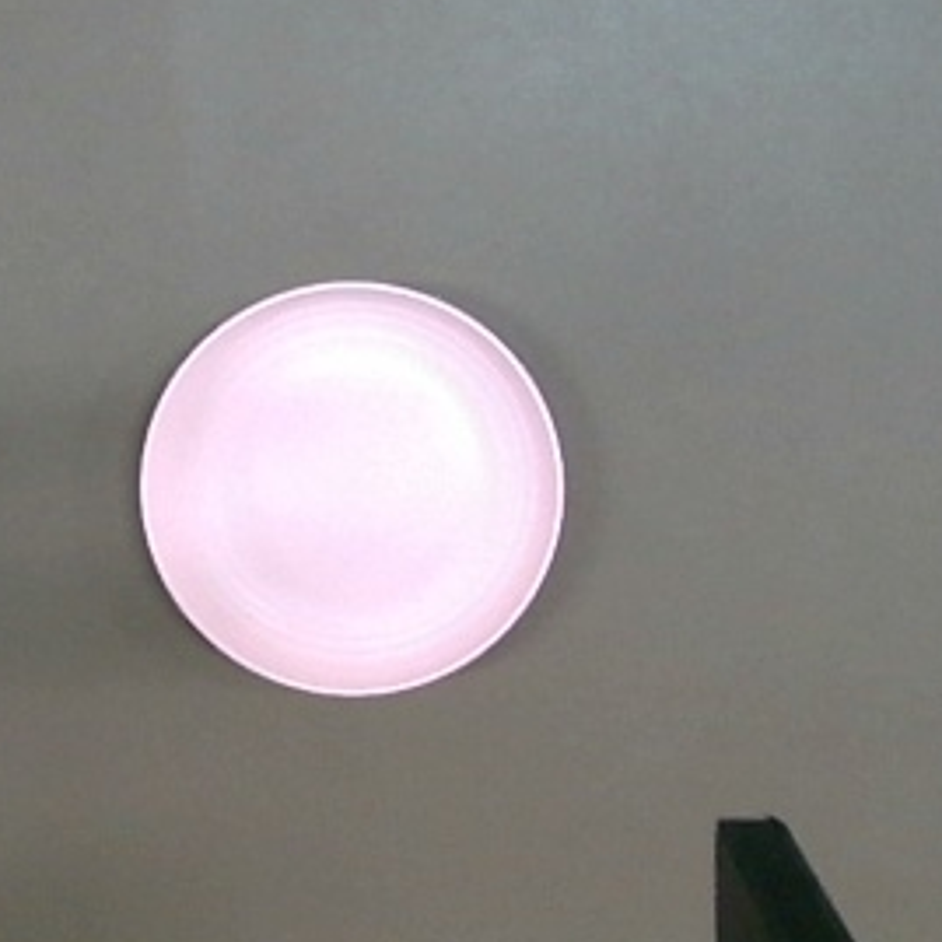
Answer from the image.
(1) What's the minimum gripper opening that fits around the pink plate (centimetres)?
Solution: It measures about 19.8 cm.
